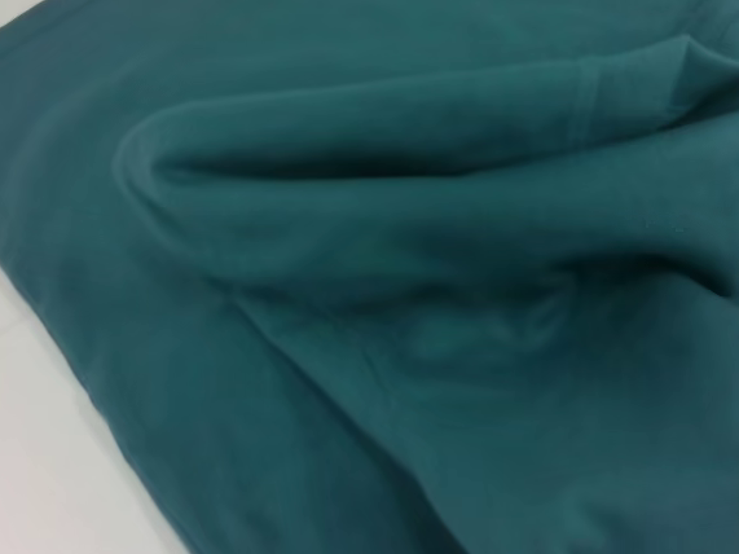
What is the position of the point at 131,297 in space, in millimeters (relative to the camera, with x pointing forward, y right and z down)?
(268, -81, 7)

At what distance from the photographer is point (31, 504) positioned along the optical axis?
241 millimetres

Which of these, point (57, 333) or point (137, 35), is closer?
point (57, 333)

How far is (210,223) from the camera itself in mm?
258

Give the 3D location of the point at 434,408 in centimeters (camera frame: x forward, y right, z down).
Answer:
(23.1, 1.9, 3.8)

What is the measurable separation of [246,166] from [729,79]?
0.187m

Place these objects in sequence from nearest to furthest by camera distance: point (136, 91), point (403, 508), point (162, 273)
1. point (403, 508)
2. point (162, 273)
3. point (136, 91)

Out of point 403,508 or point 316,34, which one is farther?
point 316,34

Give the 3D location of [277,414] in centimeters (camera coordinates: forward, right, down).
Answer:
(23.3, -2.7, 4.1)

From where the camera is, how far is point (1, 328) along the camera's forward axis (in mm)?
286

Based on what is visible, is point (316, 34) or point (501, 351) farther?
point (316, 34)

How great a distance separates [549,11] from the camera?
36.2 centimetres

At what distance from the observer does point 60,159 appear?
12.92 inches

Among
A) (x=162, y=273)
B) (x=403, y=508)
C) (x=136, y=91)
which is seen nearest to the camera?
(x=403, y=508)

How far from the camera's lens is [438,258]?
0.255 m

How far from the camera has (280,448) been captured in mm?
230

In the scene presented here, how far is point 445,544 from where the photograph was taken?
210 mm

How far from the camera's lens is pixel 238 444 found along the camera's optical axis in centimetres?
23.1

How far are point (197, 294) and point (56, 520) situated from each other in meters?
0.081

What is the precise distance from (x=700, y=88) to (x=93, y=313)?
0.240 meters

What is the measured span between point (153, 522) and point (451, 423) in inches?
3.63

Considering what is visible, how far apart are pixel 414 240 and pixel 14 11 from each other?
0.283m
